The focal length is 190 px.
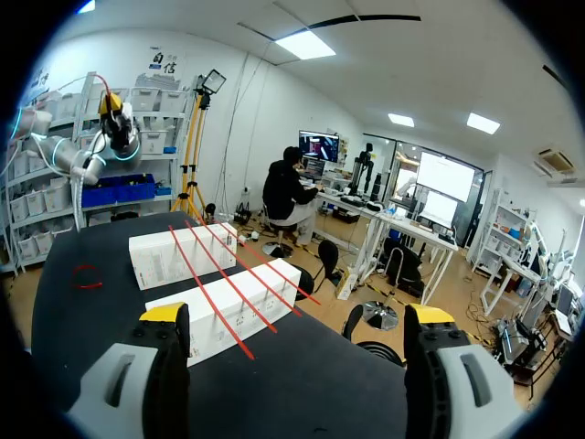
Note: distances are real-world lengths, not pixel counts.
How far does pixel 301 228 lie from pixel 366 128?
496.5cm

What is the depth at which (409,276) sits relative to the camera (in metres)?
1.120

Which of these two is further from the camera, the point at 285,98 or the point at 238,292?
the point at 285,98

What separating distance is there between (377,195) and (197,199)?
14.530ft

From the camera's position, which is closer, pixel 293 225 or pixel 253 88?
pixel 293 225

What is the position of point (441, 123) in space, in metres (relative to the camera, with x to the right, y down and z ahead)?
(2.947, -2.052, 2.686)

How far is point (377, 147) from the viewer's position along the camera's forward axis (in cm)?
542.5

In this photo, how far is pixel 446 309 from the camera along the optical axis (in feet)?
4.977

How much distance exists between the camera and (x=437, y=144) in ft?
13.750

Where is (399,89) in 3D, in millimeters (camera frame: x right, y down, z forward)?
(1670, -2190, 2231)

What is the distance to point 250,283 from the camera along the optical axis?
11.91 inches

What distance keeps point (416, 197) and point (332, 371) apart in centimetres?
294.4

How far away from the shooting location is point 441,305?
1580mm

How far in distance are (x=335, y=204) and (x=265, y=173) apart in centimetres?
178.8

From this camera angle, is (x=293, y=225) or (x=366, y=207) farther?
(x=293, y=225)

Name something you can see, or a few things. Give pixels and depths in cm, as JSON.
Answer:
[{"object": "blocks", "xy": [196, 251], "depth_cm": 40.9}]

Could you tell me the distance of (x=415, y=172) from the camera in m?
4.867

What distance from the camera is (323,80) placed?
283.7 centimetres
